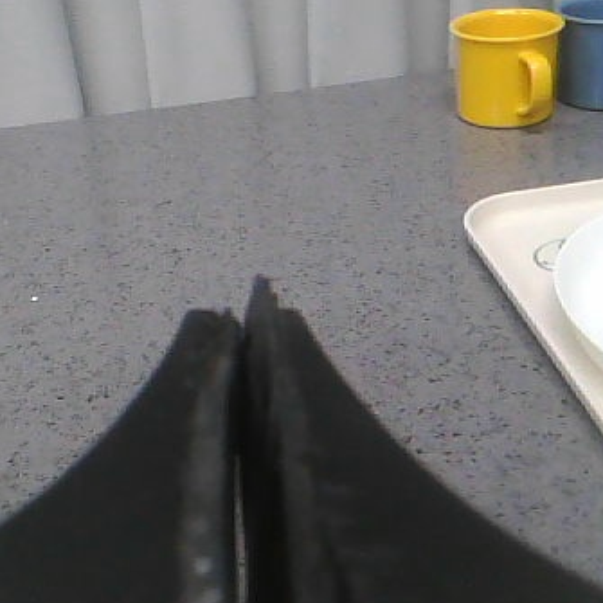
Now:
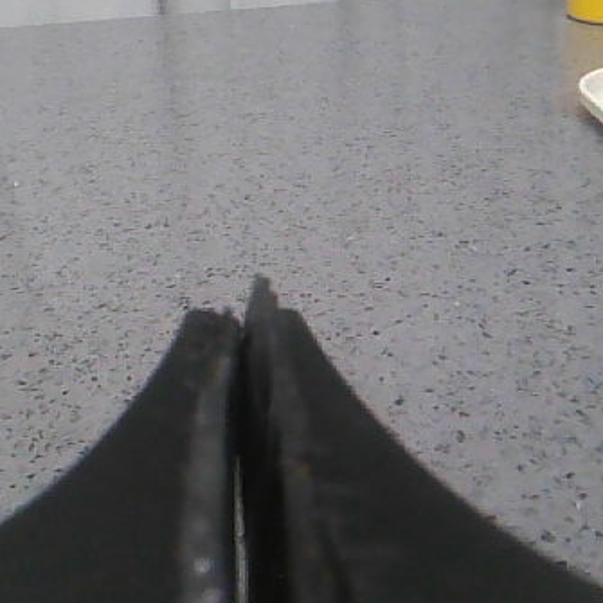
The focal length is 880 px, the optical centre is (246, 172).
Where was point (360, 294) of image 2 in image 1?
hidden
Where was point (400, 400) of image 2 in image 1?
hidden
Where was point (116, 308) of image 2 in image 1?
hidden
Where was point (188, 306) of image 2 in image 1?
hidden
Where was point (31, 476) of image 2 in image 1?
out of view
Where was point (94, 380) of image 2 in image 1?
hidden
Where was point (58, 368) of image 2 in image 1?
hidden
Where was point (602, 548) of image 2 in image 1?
out of view
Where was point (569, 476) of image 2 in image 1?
out of view
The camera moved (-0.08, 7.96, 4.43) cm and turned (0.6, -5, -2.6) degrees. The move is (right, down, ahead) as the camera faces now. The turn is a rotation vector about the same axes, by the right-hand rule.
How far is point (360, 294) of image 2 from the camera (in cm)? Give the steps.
In image 1: hidden, so can't triangulate
Depth by eye ≈ 29.7 cm
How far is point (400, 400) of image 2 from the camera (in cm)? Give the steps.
In image 1: hidden, so can't triangulate
Depth by eye ≈ 24.4 cm
